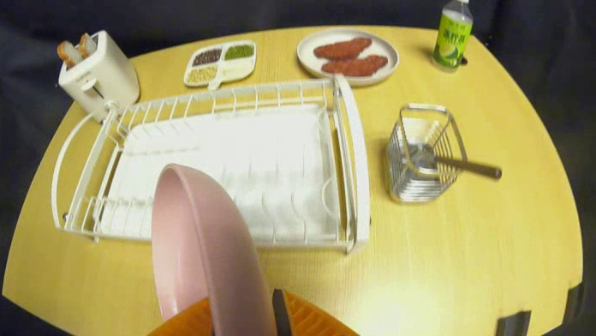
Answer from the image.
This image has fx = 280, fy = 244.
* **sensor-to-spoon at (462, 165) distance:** 27cm
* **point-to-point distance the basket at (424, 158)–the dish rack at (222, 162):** 31cm
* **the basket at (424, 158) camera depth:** 39cm
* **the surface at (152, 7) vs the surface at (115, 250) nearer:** The surface at (115, 250)
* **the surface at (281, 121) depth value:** 46cm
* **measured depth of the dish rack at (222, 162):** 42cm
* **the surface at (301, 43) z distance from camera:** 55cm
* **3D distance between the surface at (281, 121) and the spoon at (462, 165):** 29cm
